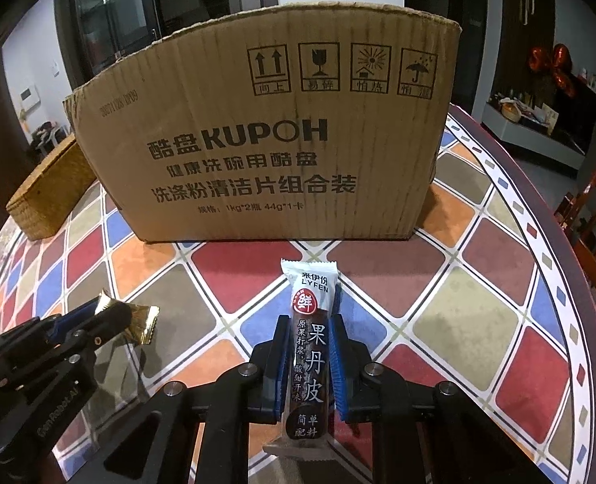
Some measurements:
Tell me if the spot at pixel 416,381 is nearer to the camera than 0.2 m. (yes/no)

Yes

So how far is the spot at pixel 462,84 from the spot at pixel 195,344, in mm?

roughly 3184 mm

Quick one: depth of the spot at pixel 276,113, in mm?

Estimated at 105 mm.

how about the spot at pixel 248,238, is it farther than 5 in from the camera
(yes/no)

Yes

